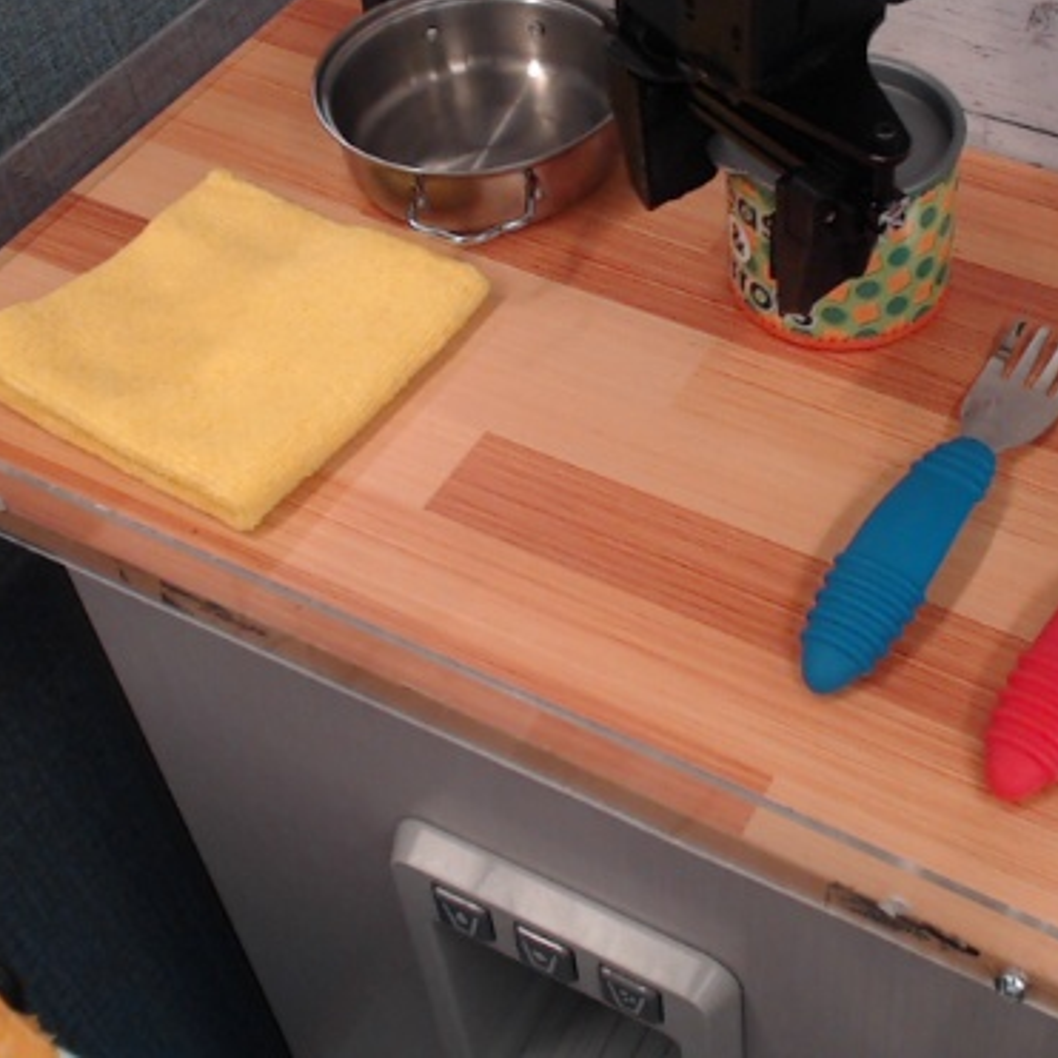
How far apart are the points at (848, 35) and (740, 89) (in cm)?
3.2
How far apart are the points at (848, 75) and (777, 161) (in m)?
0.030
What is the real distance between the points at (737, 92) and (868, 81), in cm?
3.1
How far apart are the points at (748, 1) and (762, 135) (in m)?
0.046
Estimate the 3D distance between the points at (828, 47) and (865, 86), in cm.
1.7
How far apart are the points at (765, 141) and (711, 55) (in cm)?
2.7
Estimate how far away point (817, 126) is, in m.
0.401
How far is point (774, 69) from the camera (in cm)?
40.8
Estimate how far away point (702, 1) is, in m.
0.403
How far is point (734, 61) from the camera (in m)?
0.407
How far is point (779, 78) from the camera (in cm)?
41.1
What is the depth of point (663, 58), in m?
0.445
